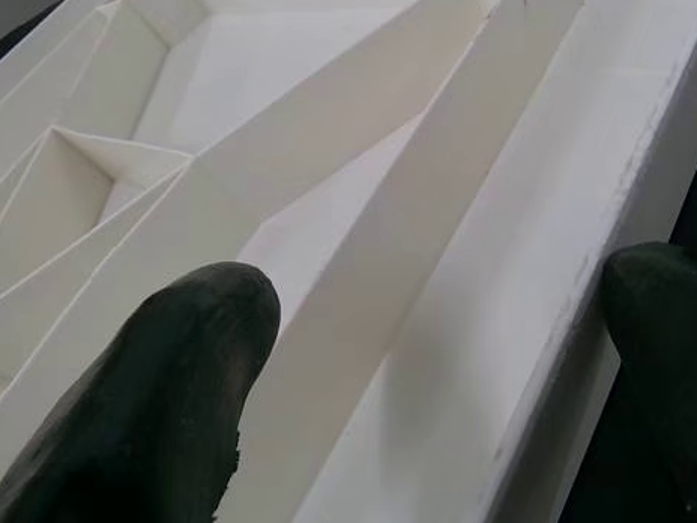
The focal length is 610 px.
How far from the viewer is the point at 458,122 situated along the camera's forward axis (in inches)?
5.65

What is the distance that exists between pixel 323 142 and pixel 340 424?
0.08 metres

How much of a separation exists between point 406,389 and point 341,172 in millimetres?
75

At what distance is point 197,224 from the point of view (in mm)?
171

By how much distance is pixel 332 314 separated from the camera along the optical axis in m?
0.13

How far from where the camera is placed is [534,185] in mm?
145

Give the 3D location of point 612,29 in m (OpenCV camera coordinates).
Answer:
(0.072, -0.063, 0.158)

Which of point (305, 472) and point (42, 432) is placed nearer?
point (42, 432)

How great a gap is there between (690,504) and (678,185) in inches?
2.69

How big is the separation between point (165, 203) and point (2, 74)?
16.7 centimetres

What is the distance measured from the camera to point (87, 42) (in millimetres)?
294

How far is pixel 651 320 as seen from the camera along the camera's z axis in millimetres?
80

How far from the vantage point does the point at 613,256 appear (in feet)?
0.30

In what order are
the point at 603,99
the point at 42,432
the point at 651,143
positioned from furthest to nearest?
the point at 603,99
the point at 651,143
the point at 42,432

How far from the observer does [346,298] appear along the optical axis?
0.13 metres

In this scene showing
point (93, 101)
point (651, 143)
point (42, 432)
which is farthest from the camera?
point (93, 101)

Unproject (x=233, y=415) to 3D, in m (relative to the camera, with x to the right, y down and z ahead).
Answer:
(-0.014, 0.019, 0.079)

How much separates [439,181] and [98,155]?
5.84 inches

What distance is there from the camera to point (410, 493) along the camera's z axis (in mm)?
118

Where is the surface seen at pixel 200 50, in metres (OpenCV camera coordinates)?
(-0.068, -0.098, 0.279)

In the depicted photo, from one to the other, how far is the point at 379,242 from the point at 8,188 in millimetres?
187

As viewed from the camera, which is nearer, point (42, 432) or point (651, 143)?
point (42, 432)

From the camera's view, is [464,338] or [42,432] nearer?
[42,432]
